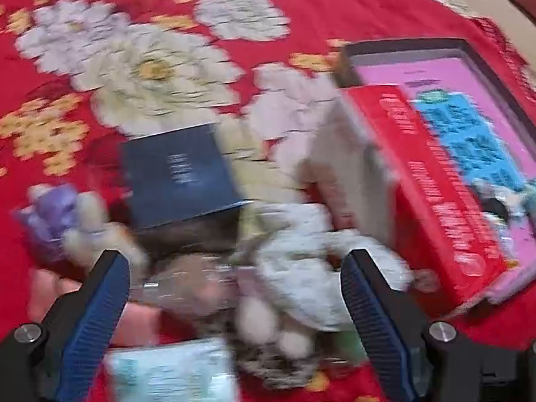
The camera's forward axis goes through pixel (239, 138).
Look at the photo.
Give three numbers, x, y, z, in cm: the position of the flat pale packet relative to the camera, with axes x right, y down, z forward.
(-3.7, 13.3, 19.2)
